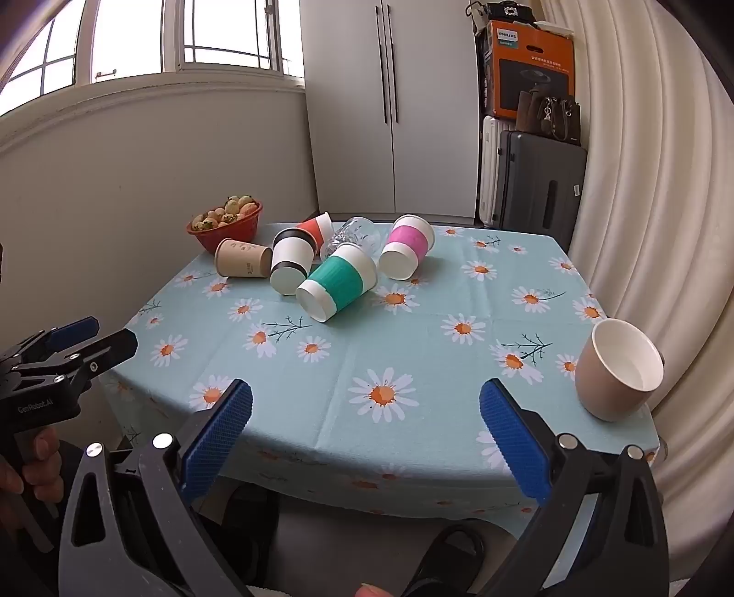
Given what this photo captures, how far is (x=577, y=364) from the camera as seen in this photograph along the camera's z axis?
0.760 ft

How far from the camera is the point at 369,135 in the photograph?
1.424 metres

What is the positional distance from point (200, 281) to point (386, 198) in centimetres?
140.3

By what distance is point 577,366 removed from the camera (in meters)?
0.230

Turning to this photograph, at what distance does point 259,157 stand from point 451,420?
1.312 m

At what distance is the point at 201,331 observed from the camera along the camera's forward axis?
35.7cm

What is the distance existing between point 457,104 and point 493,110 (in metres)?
0.288

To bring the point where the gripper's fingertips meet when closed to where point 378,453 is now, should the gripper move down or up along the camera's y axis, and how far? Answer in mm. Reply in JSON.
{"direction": "down", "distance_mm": 88}

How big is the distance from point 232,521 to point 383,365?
1.782 feet

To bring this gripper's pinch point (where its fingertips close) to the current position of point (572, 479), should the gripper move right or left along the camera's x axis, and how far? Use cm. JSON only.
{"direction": "right", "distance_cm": 5.3}

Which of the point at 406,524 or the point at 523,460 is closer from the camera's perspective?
the point at 523,460

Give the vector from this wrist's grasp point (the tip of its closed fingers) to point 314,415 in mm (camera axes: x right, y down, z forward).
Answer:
(-47, 67, 120)

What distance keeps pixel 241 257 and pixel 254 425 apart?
284 millimetres

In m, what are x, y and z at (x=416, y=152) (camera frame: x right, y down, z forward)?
(0.304, -0.878, 1.435)

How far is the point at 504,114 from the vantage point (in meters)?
0.968

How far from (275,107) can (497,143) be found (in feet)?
3.723

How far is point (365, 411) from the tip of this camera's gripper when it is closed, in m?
0.136

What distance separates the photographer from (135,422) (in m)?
0.334

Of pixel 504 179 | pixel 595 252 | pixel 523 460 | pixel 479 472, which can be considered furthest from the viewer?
pixel 504 179

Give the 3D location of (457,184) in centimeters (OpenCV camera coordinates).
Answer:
(55.1, -71.4, 149.3)

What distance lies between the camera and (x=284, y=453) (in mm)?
232

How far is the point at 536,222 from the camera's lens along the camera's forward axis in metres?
1.030

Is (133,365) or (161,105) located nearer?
(133,365)

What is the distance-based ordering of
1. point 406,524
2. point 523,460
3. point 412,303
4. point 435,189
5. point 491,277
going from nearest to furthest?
1. point 523,460
2. point 412,303
3. point 491,277
4. point 406,524
5. point 435,189

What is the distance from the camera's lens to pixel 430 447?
214 millimetres

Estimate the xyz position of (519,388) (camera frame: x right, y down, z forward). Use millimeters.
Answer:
(159, 85, 248)

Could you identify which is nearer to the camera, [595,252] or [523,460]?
[523,460]
